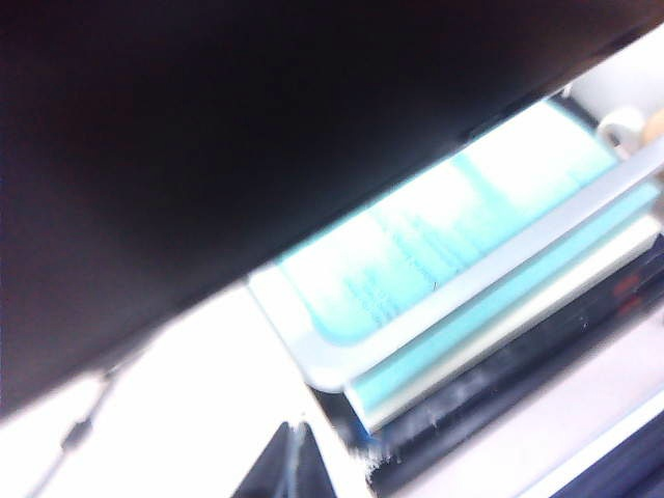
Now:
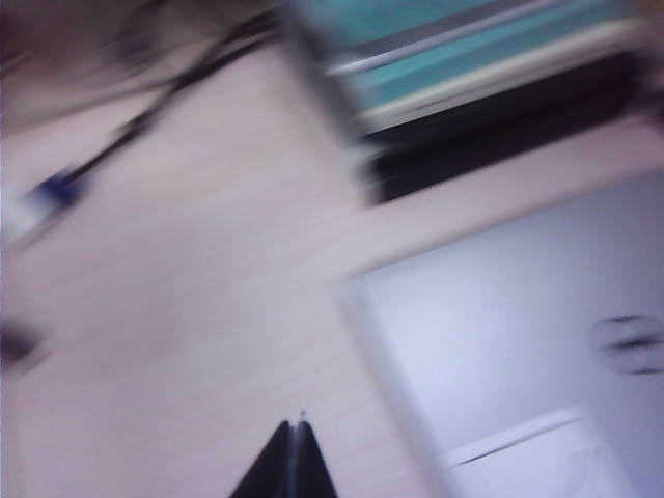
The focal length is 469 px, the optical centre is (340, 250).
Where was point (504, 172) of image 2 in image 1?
[539, 423]
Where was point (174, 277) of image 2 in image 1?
out of view
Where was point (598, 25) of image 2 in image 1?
[611, 238]
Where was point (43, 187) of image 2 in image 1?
out of view
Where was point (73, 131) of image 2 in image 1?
[10, 444]
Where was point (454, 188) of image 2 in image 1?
[485, 457]
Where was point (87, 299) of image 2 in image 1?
out of view
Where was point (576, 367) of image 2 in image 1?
out of view
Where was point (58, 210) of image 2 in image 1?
out of view
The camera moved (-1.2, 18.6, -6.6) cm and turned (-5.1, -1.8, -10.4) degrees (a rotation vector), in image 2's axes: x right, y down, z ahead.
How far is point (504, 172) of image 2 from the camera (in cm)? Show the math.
Match in image 1: (539, 423)
Lens distortion: small
Without the rotation = (539, 423) rotated by (5.1, 1.8, 10.4) degrees = (520, 412)
Disparity in y = 412 - 172 = 240 px
Pixels from centre = 412 - 250 = 162 px
Depth = (focal length · move down - pixels from centre · move ahead) / disparity = (469 · 18.6 - 162 · (-6.6)) / 240 = (8723.4 - (-1069.2)) / 240 = 9792.6 / 240 = 40.8 cm
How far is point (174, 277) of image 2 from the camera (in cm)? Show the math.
Match in image 1: out of view, so can't triangulate
Depth ≈ 37.7 cm
